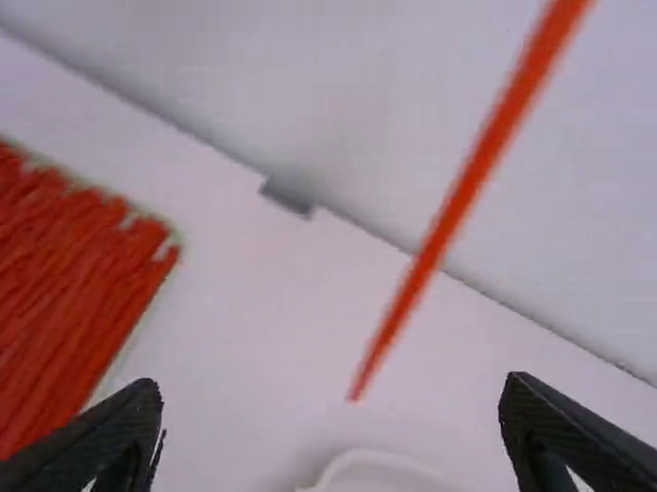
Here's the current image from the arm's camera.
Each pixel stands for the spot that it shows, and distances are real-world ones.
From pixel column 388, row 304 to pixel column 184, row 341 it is 22.1 centimetres.
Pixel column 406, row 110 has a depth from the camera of 39.4 centimetres.
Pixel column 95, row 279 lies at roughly 30.3 centimetres from the camera.
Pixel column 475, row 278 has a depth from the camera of 54.2 centimetres.
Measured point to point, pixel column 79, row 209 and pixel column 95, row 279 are 6.6 centimetres apart.
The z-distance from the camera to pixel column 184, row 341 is 32.6 centimetres.
